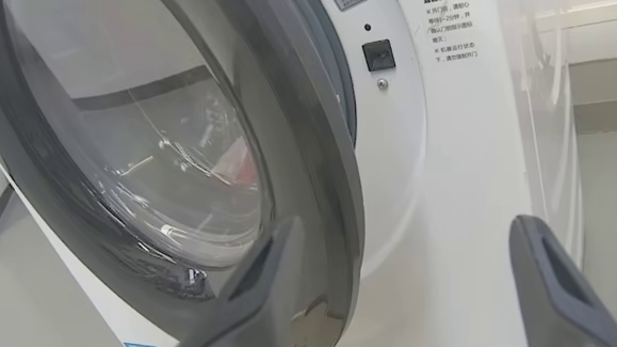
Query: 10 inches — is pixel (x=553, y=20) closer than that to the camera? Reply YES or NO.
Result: NO.
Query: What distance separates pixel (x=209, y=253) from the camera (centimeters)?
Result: 51.7 centimeters, roughly.
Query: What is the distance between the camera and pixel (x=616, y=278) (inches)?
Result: Close to 26.0 inches.
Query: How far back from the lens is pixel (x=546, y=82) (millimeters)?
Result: Roughly 438 millimeters.
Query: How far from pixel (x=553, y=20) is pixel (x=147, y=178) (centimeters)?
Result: Roughly 46.6 centimeters in a straight line.
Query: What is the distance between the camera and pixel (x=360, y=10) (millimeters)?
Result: 353 millimeters or so.
